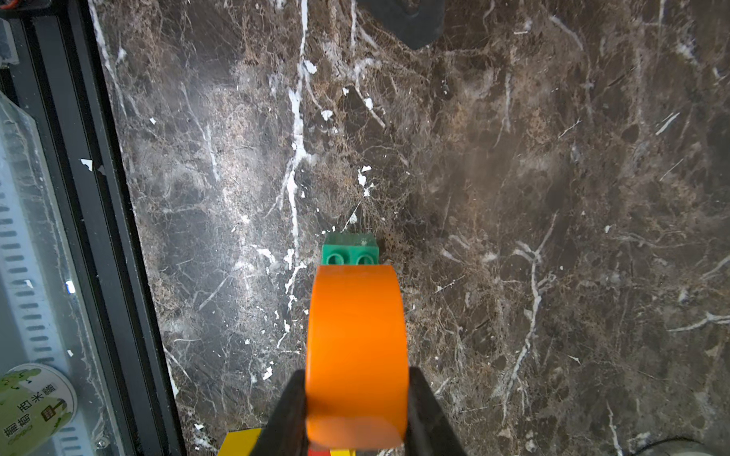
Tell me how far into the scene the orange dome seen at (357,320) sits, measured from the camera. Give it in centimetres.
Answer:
9.0
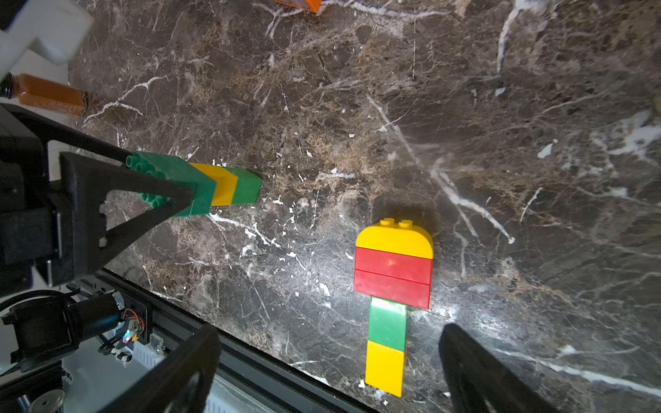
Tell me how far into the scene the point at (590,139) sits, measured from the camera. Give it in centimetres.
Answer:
16.3
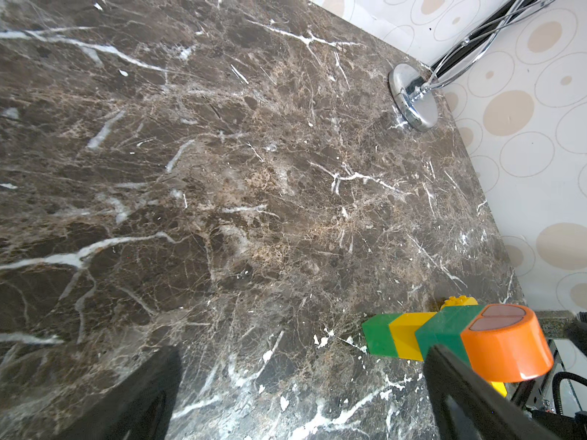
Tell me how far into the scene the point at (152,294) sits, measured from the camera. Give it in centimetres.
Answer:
18.6
